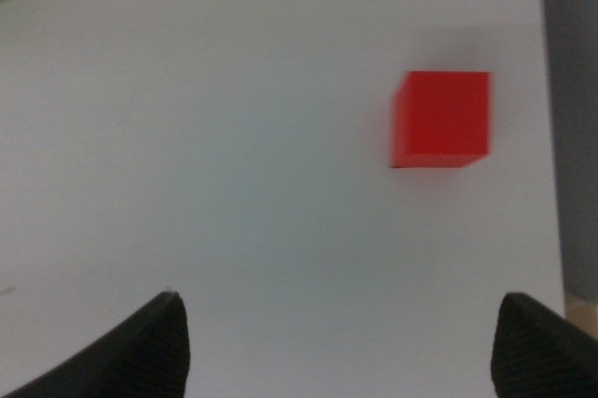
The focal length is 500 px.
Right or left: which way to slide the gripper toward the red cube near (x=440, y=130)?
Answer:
right
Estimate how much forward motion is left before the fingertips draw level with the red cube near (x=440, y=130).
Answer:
18.8cm
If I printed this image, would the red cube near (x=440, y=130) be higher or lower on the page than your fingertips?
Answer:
higher
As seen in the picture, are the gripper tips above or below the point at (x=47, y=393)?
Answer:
above
